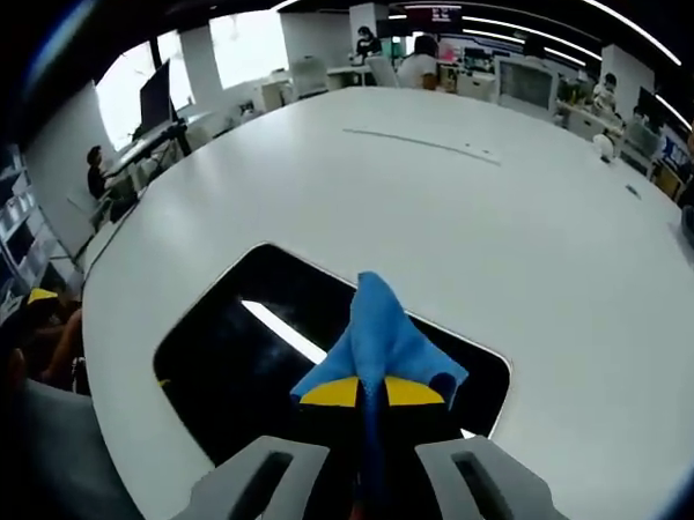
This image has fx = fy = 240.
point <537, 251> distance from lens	0.175 meters.
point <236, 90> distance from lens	3.575 meters.
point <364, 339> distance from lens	0.113 meters.
